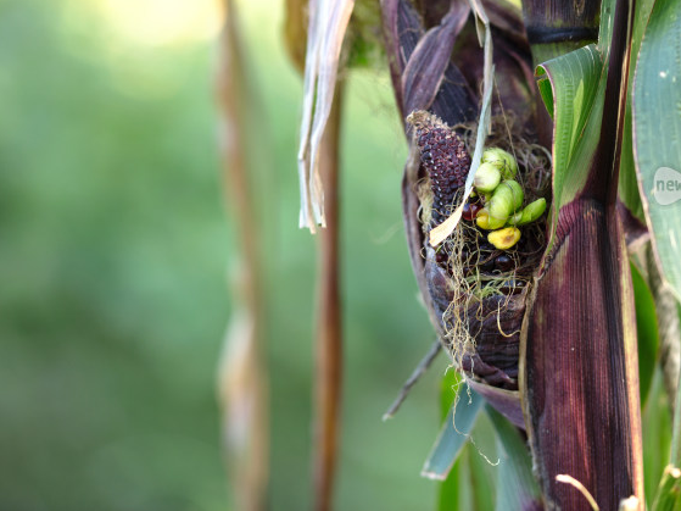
<question>Camera-to-papery husk at (453, 99) range? Reply in plain English.</question>
<answer>It's about 0.270 metres away.</answer>
